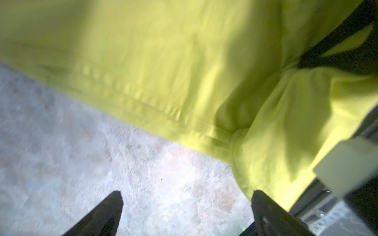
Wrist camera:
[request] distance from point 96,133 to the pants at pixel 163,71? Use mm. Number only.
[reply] 113
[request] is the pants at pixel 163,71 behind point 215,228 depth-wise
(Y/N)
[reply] N
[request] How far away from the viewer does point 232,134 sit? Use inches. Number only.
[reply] 6.8
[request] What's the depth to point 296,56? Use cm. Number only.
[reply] 14.3
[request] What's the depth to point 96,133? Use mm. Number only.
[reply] 167
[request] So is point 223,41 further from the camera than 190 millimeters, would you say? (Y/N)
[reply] N
